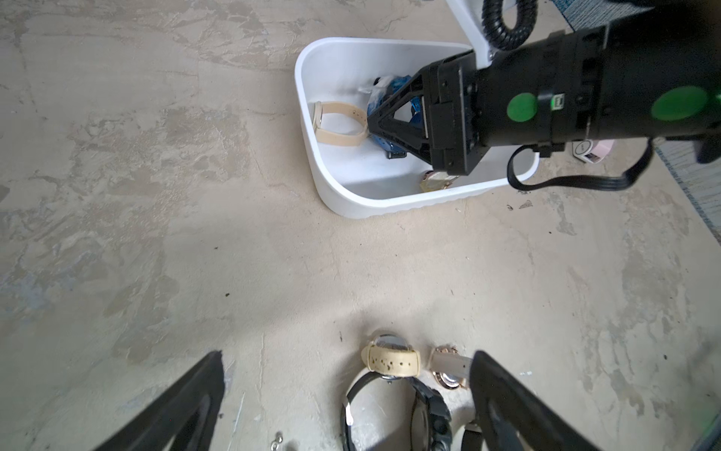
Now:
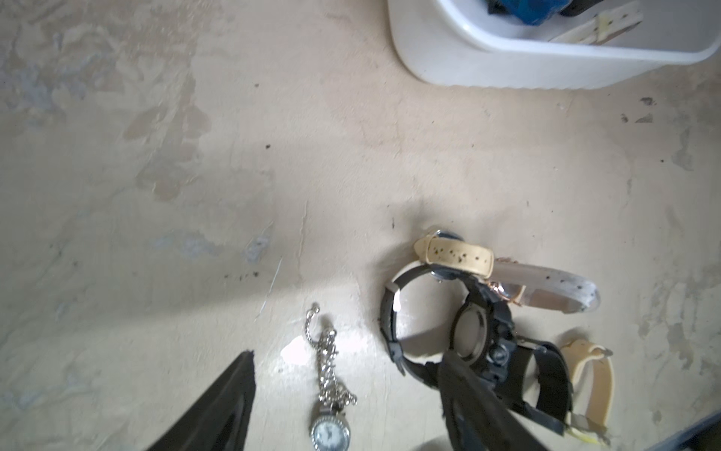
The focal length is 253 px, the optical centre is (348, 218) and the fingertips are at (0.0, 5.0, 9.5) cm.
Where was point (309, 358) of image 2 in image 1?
out of view
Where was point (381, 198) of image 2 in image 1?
[327, 316]
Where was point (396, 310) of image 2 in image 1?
[350, 424]
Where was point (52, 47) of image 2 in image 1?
[51, 255]
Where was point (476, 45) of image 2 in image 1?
[366, 207]
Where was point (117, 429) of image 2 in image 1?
out of view
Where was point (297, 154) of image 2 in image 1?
[252, 295]
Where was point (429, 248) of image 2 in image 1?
[369, 357]
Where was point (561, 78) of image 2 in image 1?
[444, 200]
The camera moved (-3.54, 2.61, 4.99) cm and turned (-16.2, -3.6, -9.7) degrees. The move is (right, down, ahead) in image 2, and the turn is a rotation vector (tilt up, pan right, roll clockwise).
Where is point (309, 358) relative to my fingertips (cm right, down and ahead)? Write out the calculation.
Match in image 1: out of view, so can't triangulate
Depth: about 16.8 cm
Right of the camera: about -2.6 cm
Down from the camera: about 8.7 cm
From the fingertips = (right, down, depth) - fingertips = (-2.6, 8.7, 16.8) - (0.0, 5.0, 9.5) = (-2.6, 3.7, 7.3) cm
Would closing now pinch that exact spot? no
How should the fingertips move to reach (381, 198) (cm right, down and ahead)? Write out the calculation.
Match in image 1: (327, 316)
Lens distortion: small
Corrected for the turn = (327, 316) rotated by (16.2, 3.6, 9.7) degrees = (334, 237)
Disparity in x = 334 - 381 = -47 px
Pixels from centre = 334 - 348 = -14 px
Depth = (focal length * move right - pixels from centre * move ahead) / disparity = (253 * (-3.54) - (-14) * 4.99) / (-47) = (-895.62 - (-69.86)) / (-47) = -825.76 / (-47) = 17.6 cm
Right of the camera = (x - centre x) * depth / focal length = (381 - 348) * 17.6 / 253 = 2.3 cm
Down from the camera = (y - centre y) * depth / focal length = (198 - 218) * 17.6 / 253 = -1.4 cm
From the fingertips = (right, down, depth) - fingertips = (2.3, -1.4, 17.6) - (0.0, 5.0, 9.5) = (2.3, -6.4, 8.1) cm
Would closing now pinch that exact spot? no
